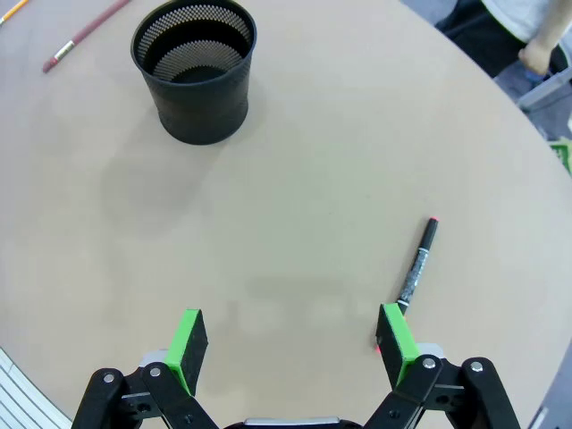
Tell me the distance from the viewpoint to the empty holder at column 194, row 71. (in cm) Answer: Estimated at 27.1 centimeters.
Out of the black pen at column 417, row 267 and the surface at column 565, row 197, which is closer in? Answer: the black pen at column 417, row 267
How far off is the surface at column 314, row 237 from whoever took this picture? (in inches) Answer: Roughly 10.8 inches from the viewpoint.
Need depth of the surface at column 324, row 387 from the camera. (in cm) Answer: Looks like 25.7 centimeters.
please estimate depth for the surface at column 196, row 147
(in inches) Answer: Maybe 10.6 inches.
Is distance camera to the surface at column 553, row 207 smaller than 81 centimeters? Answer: Yes.
